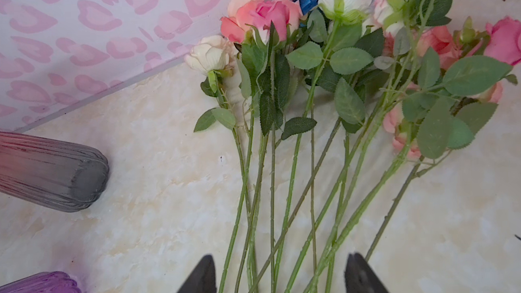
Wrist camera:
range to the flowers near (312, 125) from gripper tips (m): 0.219
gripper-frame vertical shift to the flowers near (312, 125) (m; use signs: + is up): -0.058
